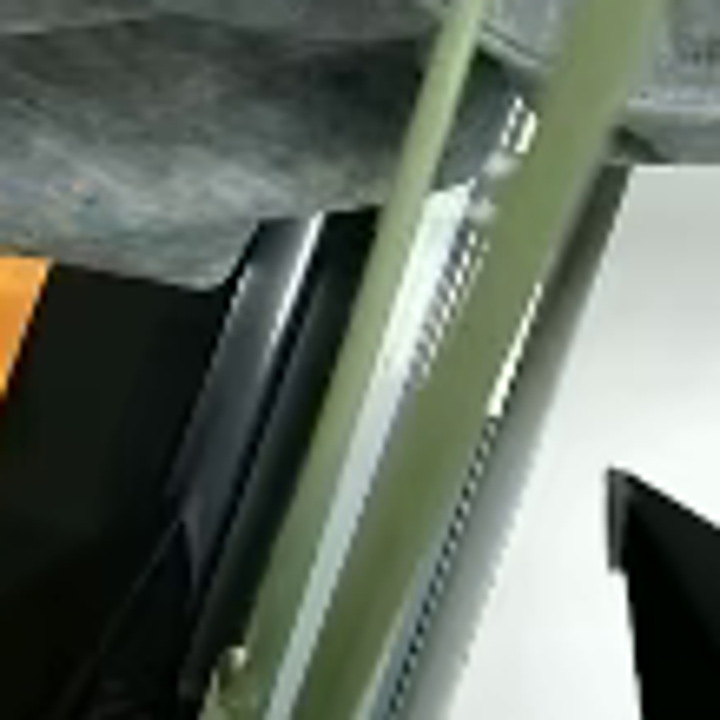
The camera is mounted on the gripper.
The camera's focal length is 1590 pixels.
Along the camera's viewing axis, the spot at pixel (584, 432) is 33.3 cm out.
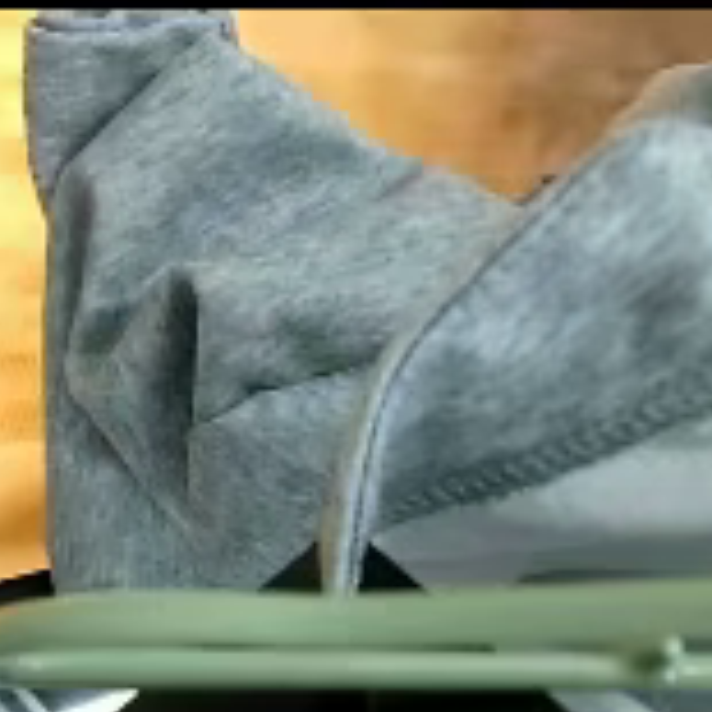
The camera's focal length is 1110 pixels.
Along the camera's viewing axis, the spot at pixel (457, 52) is 36.6 cm out.
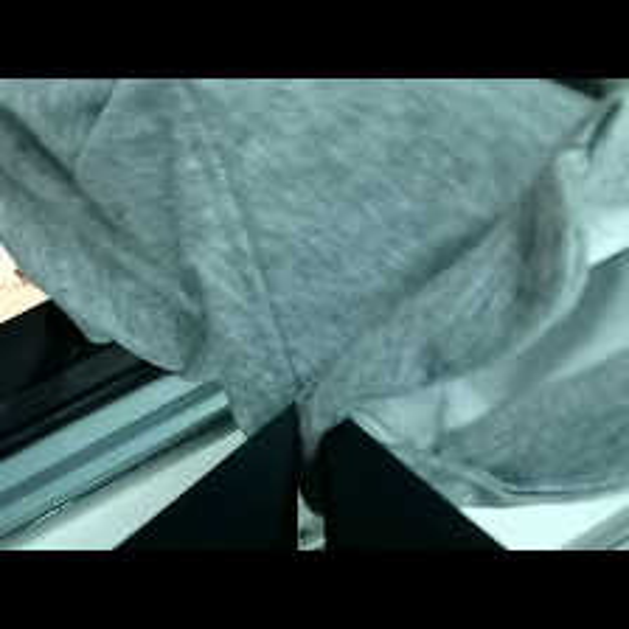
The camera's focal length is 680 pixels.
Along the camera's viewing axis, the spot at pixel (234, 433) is 36.1 cm out.
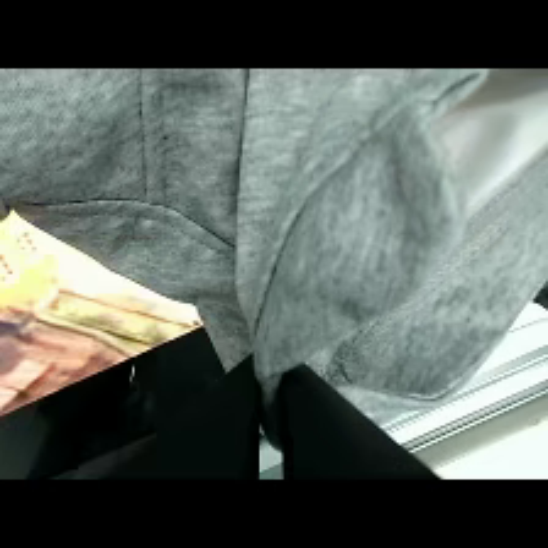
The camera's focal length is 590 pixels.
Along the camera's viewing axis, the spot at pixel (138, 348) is 23.4 cm out.
